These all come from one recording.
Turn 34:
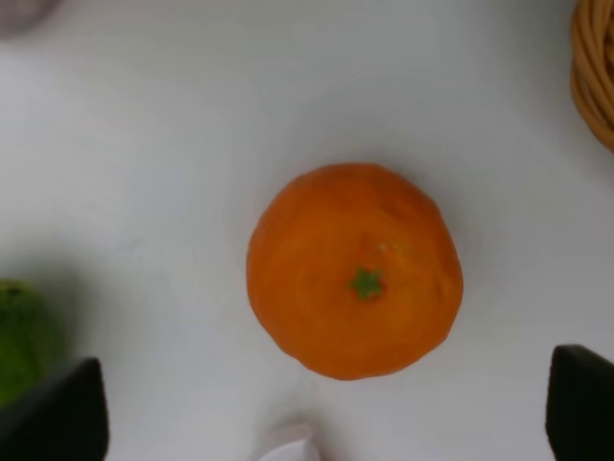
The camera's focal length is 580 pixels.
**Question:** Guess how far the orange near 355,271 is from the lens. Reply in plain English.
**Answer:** Maybe 0.185 m.

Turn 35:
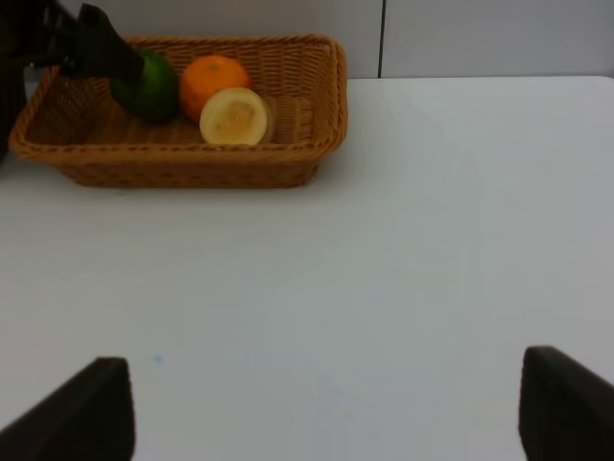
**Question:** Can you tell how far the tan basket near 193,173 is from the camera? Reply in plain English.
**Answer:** 0.506 m, roughly.

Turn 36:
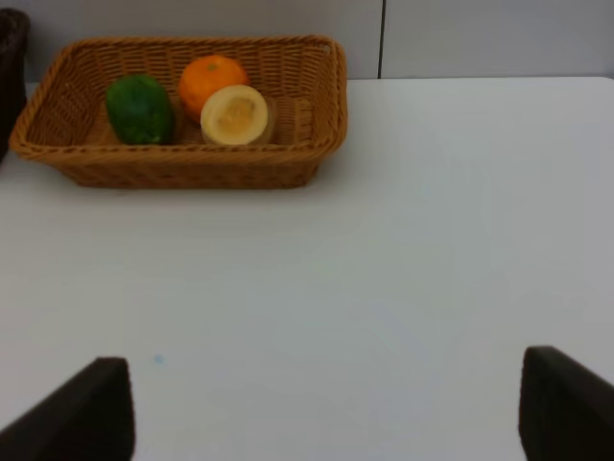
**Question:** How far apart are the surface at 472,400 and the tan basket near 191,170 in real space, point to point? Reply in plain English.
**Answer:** Best guess: 0.291 m.

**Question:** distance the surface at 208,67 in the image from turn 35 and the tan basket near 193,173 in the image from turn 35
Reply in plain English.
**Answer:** ~0.117 m

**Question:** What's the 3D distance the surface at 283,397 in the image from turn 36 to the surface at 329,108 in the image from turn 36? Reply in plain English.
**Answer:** 0.272 m

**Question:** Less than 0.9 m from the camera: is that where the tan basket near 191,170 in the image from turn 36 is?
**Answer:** Yes.

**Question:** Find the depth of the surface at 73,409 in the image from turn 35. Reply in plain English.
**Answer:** The camera is 0.101 m from the surface at 73,409 in the image from turn 35.

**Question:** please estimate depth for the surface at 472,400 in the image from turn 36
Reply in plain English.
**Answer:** It's roughly 0.380 m from the lens.

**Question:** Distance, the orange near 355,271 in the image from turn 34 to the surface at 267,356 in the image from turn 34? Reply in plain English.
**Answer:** About 0.075 m.

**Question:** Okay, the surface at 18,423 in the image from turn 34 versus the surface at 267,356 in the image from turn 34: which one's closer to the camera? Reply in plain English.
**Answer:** The surface at 18,423 in the image from turn 34 sits closer.

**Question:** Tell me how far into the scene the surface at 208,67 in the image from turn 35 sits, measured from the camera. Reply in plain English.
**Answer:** Its depth is about 0.555 m.

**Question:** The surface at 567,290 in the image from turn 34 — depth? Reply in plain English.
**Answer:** 0.254 m.

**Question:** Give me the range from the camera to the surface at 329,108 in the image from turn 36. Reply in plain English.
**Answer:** I'd estimate 0.535 m.

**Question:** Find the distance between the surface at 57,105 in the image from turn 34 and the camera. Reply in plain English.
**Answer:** About 0.218 m.

